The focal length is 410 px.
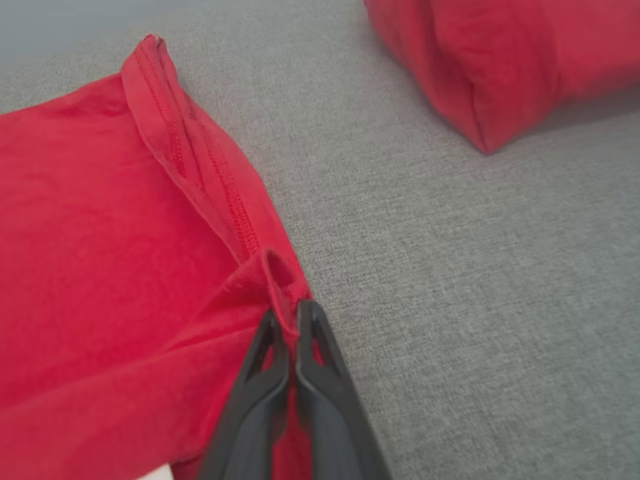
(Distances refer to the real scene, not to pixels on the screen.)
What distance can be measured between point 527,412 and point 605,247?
0.071 meters

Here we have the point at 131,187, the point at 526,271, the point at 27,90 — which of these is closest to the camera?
the point at 526,271

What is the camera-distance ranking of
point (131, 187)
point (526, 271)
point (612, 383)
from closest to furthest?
point (612, 383) → point (526, 271) → point (131, 187)

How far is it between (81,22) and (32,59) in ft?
1.056

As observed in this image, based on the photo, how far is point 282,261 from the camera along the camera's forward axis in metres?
0.135

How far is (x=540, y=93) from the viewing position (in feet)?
0.571

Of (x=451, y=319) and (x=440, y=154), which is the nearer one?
(x=451, y=319)

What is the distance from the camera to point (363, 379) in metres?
0.133

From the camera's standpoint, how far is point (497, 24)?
17.0 centimetres

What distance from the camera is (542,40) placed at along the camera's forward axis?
167 millimetres

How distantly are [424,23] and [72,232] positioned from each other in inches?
7.19

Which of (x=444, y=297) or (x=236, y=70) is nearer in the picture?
(x=444, y=297)

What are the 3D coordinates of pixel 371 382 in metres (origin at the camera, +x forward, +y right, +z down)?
(0.132, 0.017, 0.047)

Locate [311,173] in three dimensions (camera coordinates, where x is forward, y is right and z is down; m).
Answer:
(0.187, -0.004, -0.029)

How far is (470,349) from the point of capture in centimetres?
13.7

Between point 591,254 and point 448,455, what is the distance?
0.090 m

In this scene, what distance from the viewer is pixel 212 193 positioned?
0.166m

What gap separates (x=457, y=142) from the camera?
19.1 cm

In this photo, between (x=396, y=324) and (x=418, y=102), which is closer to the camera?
(x=396, y=324)

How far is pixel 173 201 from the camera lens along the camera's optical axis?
0.178 meters

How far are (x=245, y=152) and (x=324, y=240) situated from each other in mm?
64

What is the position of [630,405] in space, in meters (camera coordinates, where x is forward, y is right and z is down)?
(0.124, 0.094, 0.050)

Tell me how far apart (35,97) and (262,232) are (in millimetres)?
215
